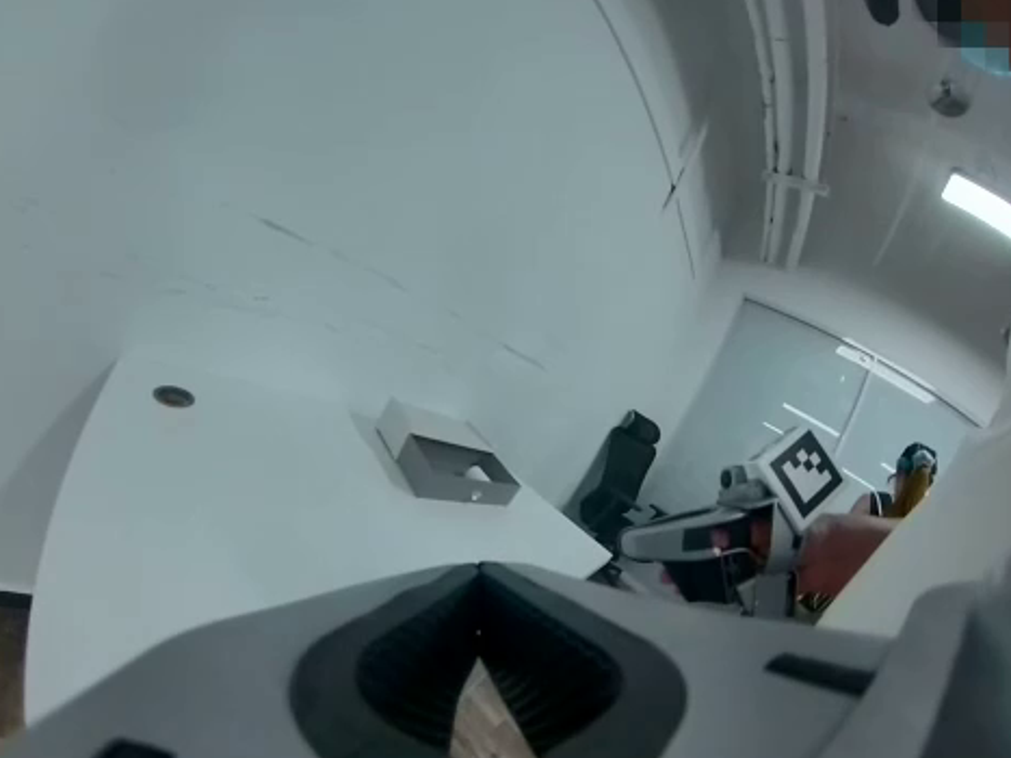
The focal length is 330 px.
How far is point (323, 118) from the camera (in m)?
0.391
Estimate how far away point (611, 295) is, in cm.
113.0
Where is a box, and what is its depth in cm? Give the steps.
Pixel: (444, 462)
Edge pixels: (383, 440), (519, 484)
Size in pixels = √((519 - 383)² + (484 - 440)²) = 143 px
Real size ≈ 28.7 cm
Depth = focal length × real size / size in pixels = 330 × 28.7 / 143 = 66.2 cm
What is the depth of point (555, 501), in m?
1.788
